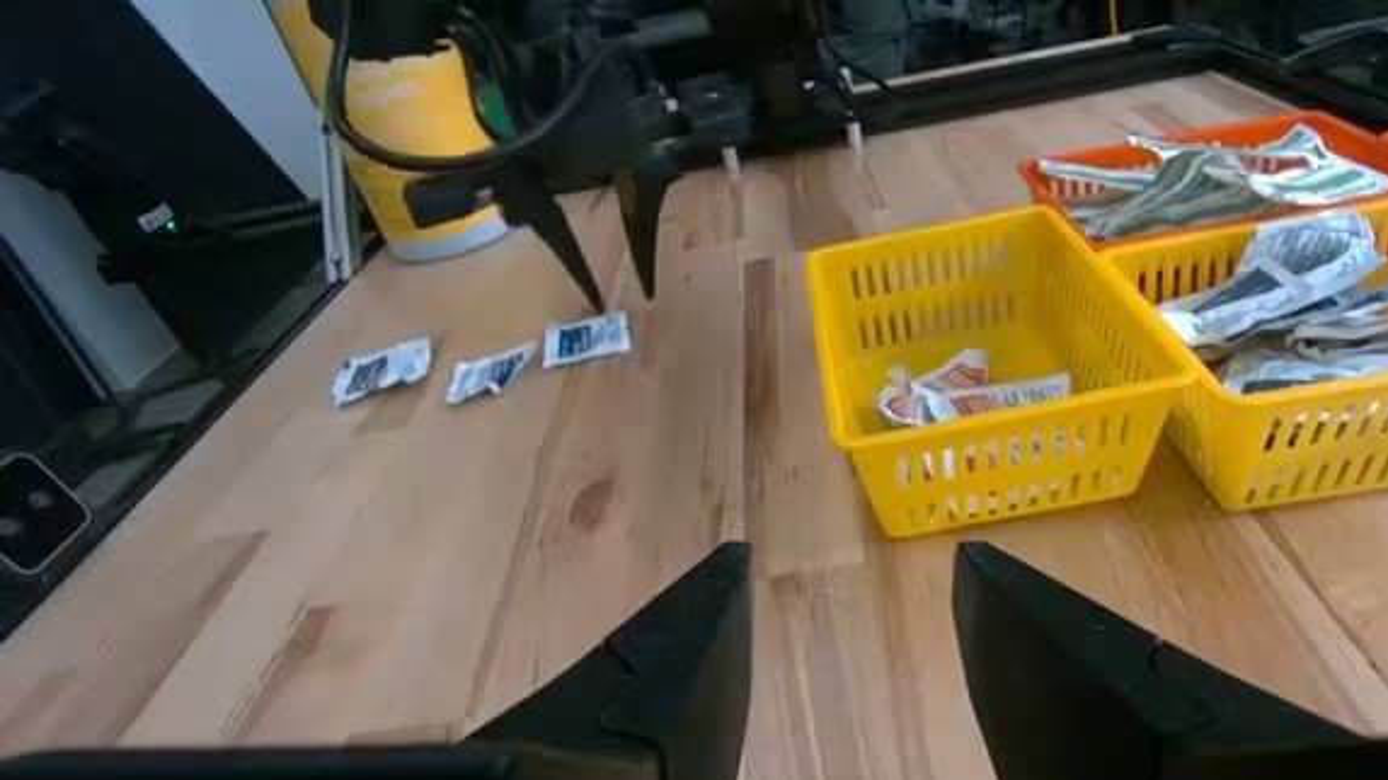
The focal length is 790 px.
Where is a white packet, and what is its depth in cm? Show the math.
Pixel: (391, 366)
Edges: (334, 386), (432, 353)
Apparent size = sqrt((432 - 334)**2 + (386 - 353)**2) = 103 px
Physical size ~ 5.9 cm
Distance = focal length * physical size / apparent size = 790 * 5.9 / 103 = 45.3 cm
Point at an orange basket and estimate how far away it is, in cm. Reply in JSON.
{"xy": [1352, 144], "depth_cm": 36.5}
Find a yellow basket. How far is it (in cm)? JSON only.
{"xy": [994, 282], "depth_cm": 36.8}
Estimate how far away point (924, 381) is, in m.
0.35
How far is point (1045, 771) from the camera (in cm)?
7.8
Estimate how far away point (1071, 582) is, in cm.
25.6
